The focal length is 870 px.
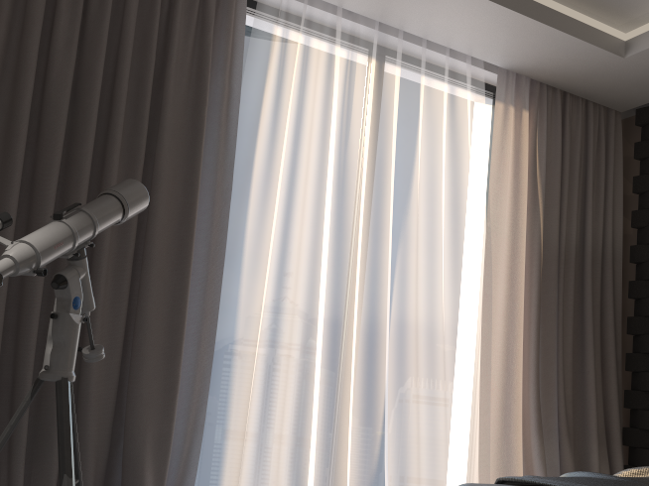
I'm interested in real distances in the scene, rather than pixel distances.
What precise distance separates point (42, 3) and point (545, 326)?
2.84 m

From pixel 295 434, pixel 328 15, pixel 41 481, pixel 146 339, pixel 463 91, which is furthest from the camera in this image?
pixel 463 91

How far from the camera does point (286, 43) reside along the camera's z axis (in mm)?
3868

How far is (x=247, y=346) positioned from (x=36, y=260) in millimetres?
1345

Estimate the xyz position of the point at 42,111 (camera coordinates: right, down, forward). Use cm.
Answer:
(-103, -48, 327)

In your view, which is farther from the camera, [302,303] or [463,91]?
[463,91]

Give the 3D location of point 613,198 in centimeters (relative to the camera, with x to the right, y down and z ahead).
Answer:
(166, -25, 492)

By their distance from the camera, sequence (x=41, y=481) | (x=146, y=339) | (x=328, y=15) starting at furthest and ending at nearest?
1. (x=328, y=15)
2. (x=146, y=339)
3. (x=41, y=481)

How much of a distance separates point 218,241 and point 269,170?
41cm

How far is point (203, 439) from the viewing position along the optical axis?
11.7 ft

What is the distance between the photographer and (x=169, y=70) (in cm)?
350

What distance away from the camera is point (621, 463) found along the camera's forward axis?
4.53 meters

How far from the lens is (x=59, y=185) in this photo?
331cm

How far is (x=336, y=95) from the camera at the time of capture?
13.0 feet

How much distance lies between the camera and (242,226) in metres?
3.72

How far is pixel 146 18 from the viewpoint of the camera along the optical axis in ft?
11.6

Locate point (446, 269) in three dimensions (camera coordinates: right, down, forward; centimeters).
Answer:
(61, 13, 433)

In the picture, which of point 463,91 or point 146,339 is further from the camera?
point 463,91

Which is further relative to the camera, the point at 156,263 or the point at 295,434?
the point at 295,434

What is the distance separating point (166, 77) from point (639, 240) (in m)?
2.79

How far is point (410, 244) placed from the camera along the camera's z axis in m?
4.15

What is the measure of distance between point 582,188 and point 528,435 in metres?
1.44

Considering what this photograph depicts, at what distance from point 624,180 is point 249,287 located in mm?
2544
